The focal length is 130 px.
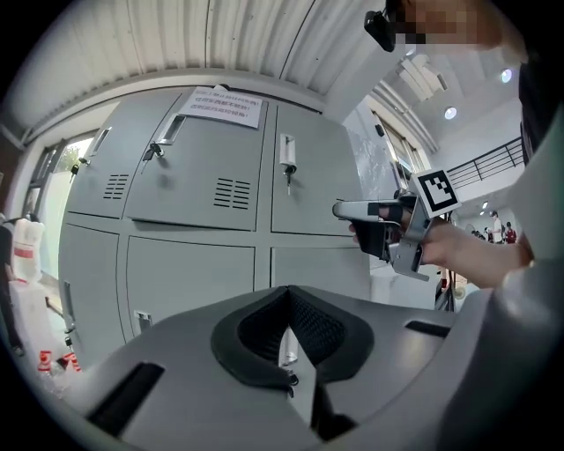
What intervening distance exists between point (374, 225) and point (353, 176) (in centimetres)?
26.5

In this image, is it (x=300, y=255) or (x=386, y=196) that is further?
(x=386, y=196)

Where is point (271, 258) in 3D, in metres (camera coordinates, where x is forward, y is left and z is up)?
(0.258, 0.024, -0.071)

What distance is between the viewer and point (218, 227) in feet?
0.78

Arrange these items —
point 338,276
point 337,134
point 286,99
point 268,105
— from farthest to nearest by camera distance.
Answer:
point 286,99
point 337,134
point 268,105
point 338,276

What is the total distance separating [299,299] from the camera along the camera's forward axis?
0.09m

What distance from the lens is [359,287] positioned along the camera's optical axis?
0.31m

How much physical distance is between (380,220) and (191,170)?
35.1 cm

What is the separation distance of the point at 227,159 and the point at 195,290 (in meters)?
0.27

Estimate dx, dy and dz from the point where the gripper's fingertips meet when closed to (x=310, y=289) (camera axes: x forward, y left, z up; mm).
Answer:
(-10, -14, -1)

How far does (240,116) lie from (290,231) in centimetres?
33.7

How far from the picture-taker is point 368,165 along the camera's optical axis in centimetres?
57.4

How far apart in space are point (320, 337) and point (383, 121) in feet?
16.15

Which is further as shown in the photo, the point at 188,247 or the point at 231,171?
the point at 231,171

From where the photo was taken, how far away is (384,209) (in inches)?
6.47

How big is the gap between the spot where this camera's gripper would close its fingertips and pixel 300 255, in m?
0.17

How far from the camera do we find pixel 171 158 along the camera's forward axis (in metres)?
0.22

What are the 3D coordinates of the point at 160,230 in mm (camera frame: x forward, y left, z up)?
(199, 233, -14)

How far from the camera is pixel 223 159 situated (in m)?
0.26

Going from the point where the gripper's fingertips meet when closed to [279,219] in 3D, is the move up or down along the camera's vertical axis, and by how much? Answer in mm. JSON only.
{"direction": "up", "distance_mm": 60}

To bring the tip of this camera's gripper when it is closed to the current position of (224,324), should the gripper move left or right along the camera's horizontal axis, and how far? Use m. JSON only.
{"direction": "left", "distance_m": 0.038}

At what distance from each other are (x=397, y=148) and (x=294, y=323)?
4446 millimetres

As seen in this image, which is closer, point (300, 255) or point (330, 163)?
point (300, 255)

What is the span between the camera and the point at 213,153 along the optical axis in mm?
256

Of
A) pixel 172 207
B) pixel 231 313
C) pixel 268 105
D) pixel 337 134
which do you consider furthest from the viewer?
pixel 337 134

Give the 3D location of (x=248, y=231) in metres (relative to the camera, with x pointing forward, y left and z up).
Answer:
(0.256, 0.071, -0.016)

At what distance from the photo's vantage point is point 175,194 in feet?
0.70
